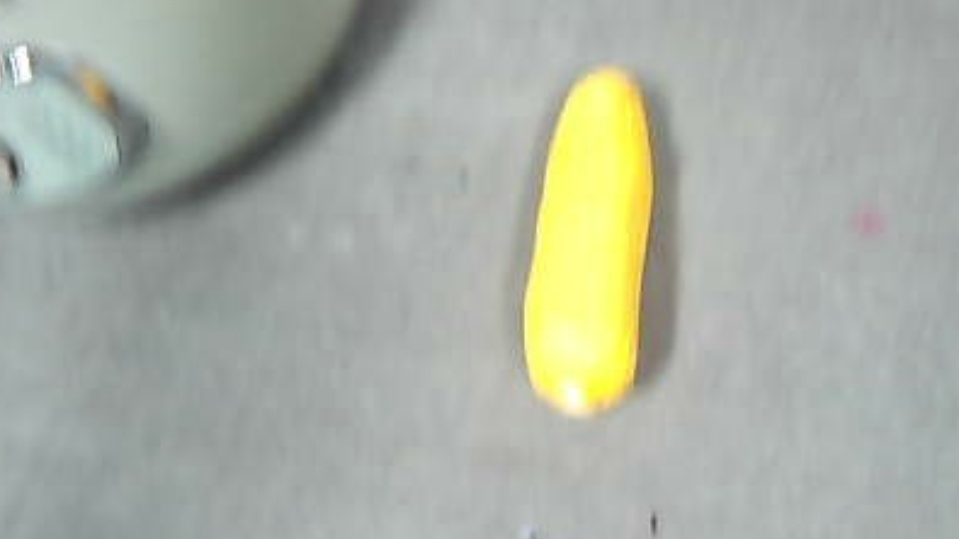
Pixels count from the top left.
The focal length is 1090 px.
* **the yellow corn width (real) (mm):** 38
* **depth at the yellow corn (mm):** 383
